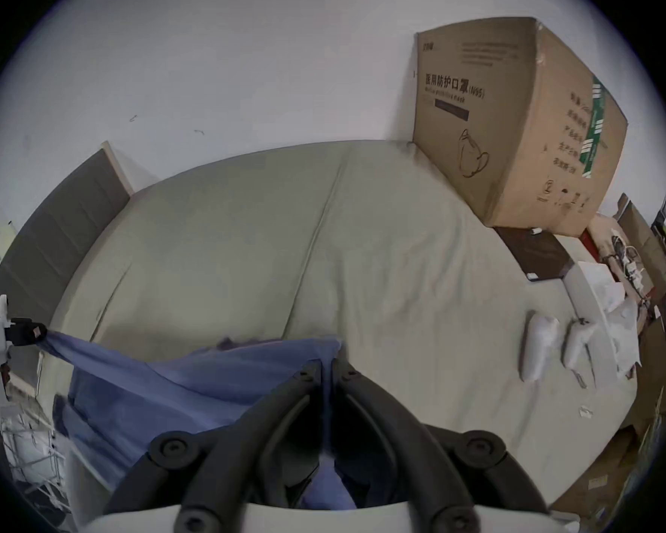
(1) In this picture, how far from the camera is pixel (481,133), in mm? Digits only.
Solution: 366
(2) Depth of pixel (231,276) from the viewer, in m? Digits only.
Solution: 0.358
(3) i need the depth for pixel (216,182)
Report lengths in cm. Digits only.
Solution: 63.6
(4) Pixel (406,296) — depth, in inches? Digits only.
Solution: 12.3
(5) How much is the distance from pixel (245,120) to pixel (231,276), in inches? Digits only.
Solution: 28.8
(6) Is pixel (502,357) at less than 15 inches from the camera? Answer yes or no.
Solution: Yes.
